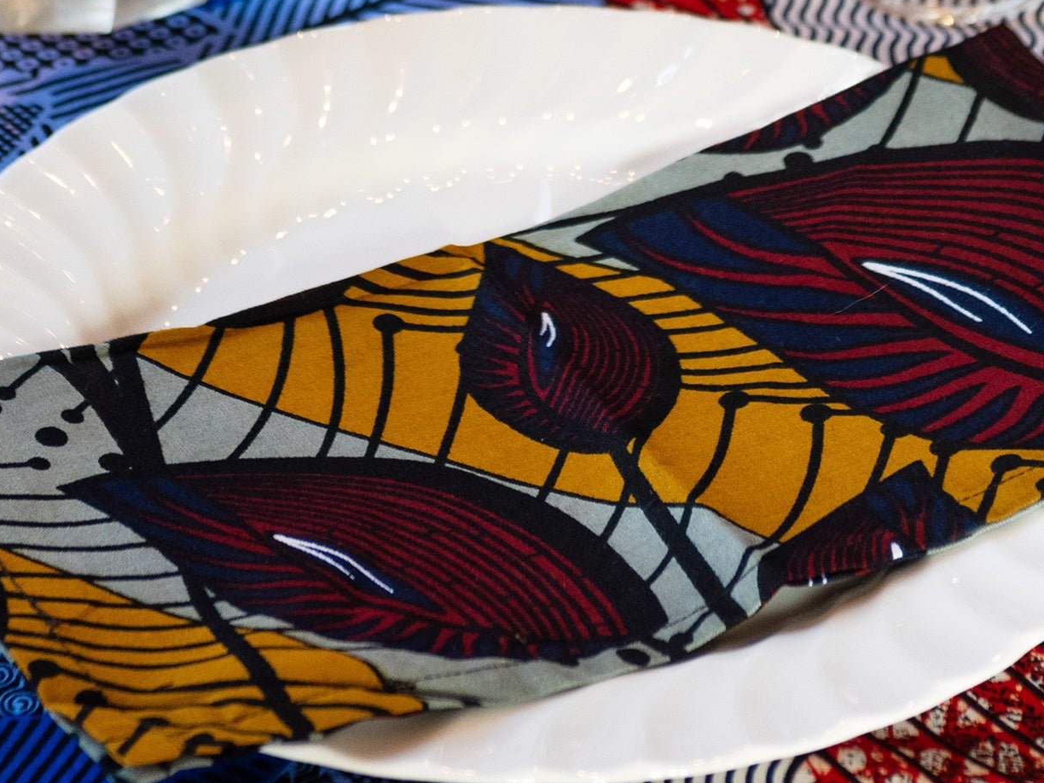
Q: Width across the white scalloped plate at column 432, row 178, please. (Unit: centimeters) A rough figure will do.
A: Approx. 22 centimeters
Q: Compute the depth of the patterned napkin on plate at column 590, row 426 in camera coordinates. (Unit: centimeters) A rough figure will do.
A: Approx. 72 centimeters
